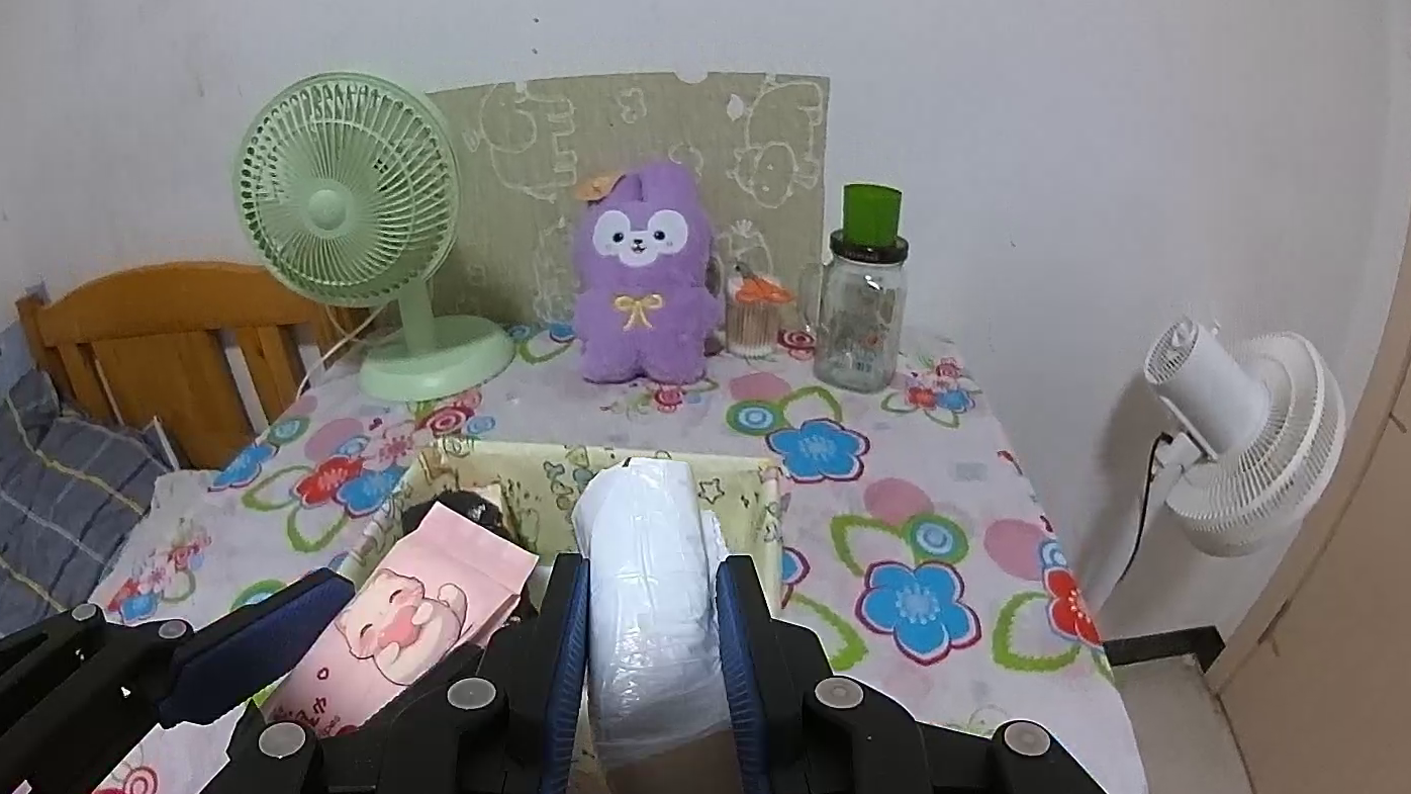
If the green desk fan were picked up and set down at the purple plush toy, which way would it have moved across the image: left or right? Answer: right
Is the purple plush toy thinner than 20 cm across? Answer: yes
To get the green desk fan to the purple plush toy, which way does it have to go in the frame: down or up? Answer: down
